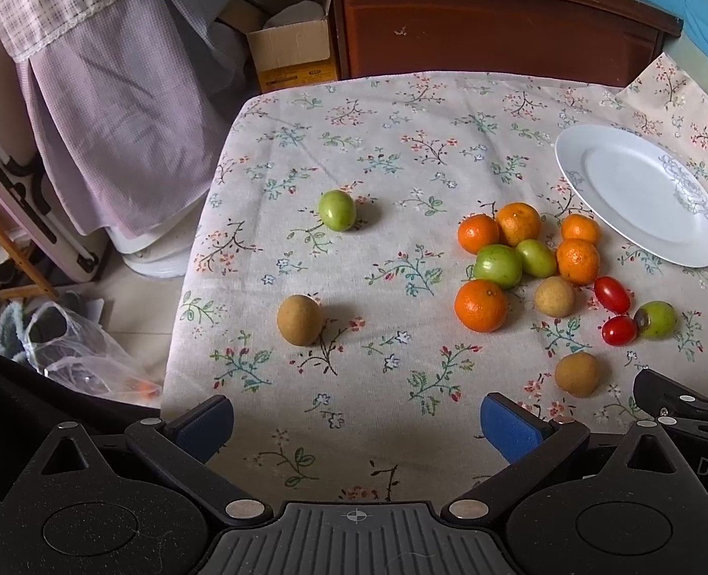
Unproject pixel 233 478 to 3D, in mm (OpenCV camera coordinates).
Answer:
(-67, 104, 184)

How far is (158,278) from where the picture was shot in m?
0.72

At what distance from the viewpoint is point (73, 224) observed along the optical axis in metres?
0.58

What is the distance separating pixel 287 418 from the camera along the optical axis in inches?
8.04

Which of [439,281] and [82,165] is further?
[82,165]

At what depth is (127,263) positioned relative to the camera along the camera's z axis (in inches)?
28.71

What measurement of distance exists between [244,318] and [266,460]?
0.10 metres

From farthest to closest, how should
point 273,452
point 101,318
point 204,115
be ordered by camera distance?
1. point 101,318
2. point 204,115
3. point 273,452

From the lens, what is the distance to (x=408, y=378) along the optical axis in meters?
0.21

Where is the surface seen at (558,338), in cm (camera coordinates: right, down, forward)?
(13.2, 3.2, 22.0)

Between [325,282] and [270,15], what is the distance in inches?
28.84

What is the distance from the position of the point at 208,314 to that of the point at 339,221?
0.11 metres

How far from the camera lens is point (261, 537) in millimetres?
51

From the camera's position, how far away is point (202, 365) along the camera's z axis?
0.23 m

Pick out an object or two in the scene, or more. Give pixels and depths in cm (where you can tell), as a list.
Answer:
- cardboard box (291,52): 50.6 cm
- floral tablecloth (408,157): 33.9 cm
- plastic bag (76,352)

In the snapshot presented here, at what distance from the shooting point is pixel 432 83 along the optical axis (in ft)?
1.35

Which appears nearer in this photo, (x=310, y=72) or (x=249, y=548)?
(x=249, y=548)

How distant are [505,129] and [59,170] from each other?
0.66 m
